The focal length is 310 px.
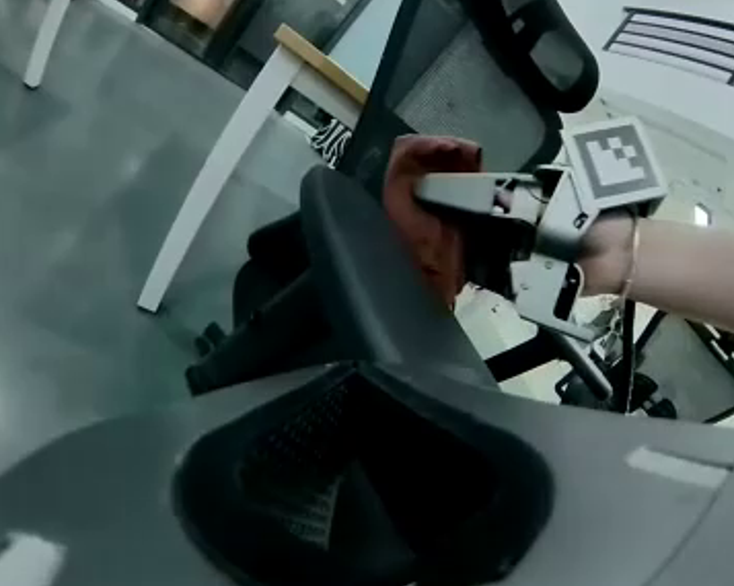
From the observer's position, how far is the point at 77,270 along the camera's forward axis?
0.638 meters

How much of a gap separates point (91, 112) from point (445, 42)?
147.3 centimetres

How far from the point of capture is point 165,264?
651 millimetres

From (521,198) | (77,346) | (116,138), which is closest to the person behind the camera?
(521,198)

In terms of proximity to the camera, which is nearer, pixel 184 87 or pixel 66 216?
pixel 66 216

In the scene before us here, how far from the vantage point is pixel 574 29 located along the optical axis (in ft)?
1.357

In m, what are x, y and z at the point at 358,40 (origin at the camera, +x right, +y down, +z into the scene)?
(-0.061, -2.331, 2.292)

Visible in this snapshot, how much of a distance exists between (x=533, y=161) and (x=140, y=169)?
1.337 meters

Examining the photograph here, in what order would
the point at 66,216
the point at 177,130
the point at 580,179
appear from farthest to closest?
1. the point at 177,130
2. the point at 66,216
3. the point at 580,179

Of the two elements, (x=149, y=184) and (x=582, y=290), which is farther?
(x=149, y=184)

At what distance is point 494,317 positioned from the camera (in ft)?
12.005

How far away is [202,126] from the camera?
1511 mm

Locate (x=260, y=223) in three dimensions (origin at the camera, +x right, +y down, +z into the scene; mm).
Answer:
(-490, -308, 1354)

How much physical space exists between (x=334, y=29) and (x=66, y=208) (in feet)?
8.866

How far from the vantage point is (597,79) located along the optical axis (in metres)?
0.462

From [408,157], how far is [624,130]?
0.595 ft

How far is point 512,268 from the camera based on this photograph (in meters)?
0.227

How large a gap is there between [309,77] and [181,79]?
212.9 cm

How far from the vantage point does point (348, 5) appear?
2034mm

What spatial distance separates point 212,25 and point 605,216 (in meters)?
3.265

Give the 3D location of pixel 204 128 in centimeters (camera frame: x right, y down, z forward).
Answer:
(-95.8, -92.3, 151.2)

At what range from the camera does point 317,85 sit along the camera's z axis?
0.436 meters

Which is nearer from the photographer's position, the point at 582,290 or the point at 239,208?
the point at 582,290
